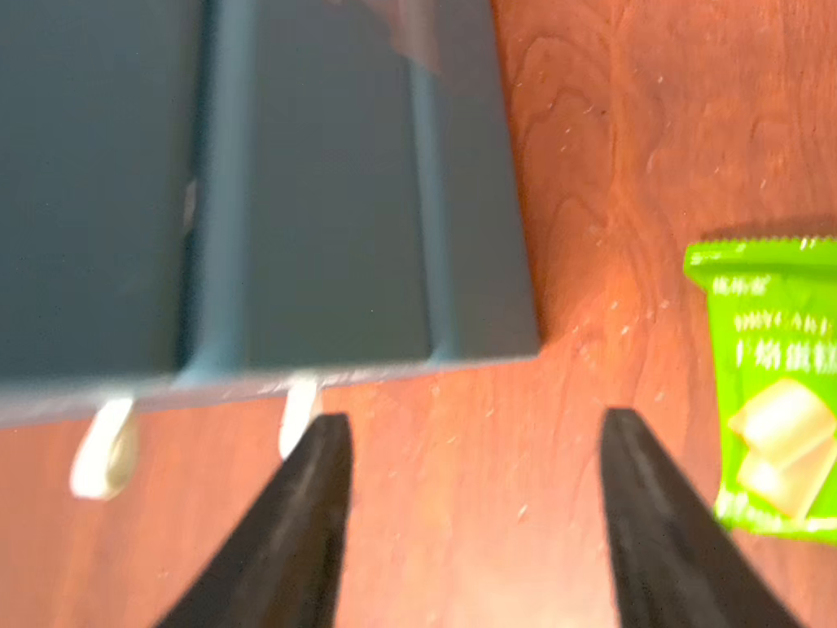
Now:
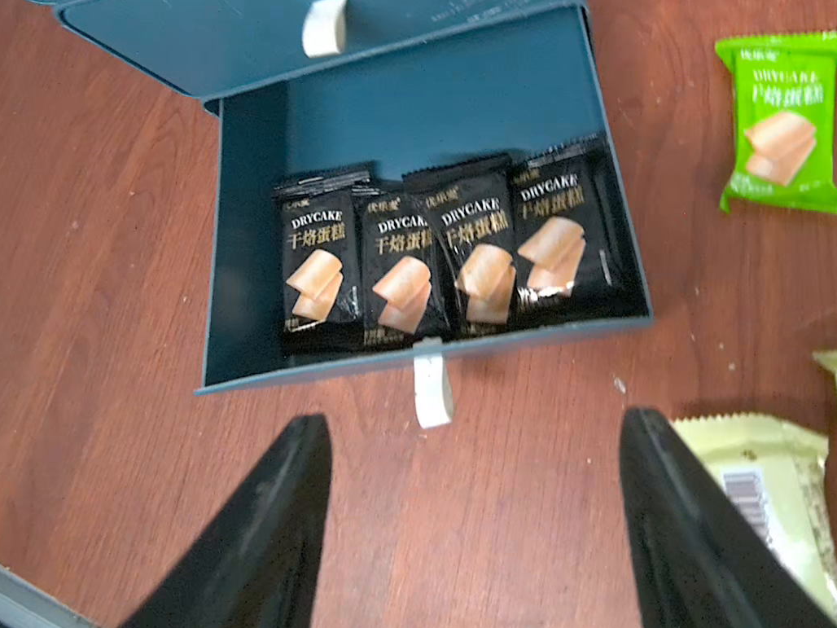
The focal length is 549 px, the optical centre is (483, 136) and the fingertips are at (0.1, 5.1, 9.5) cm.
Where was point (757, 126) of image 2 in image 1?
[749, 408]
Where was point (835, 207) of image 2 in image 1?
out of view
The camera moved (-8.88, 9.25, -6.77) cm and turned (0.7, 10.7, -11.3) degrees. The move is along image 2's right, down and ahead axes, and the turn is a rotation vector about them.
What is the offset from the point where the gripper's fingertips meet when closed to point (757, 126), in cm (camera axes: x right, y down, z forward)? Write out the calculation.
Same point in image 1: (749, 408)
Lens distortion: small
With the camera's turn undone = (749, 408) rotated by (-0.7, -10.7, 11.3) degrees = (579, 435)
Parallax in y = 435 - 126 = 309 px
Pixels from centre = 435 - 136 = 299 px
Depth = (focal length * move down - pixels from centre * move ahead) / parallax = (549 * 9.25 - 299 * (-6.77)) / 309 = (5078.25 - (-2024.23)) / 309 = 7102.48 / 309 = 23.0 cm
Right of the camera = (x - centre x) * depth / focal length = (757 - 483) * 23.0 / 549 = 11.5 cm
Down from the camera = (y - centre y) * depth / focal length = (126 - 136) * 23.0 / 549 = -0.4 cm
Offset = (right, down, depth) - fingertips = (11.5, -0.4, 23.0) - (0.1, 5.1, 9.5) = (11.4, -5.5, 13.5) cm
If I closed now, would that point be between the fingertips? no
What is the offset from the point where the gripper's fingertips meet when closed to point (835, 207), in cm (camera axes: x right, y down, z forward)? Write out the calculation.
Same point in image 1: out of view, so can't triangulate
Depth by eye ~ 22.3 cm
Right of the camera ~ 14.4 cm
Down from the camera ~ 2.7 cm
Offset = (right, down, depth) - fingertips = (14.4, 2.7, 22.3) - (0.1, 5.1, 9.5) = (14.3, -2.4, 12.8) cm
If I closed now, would that point be between the fingertips? no
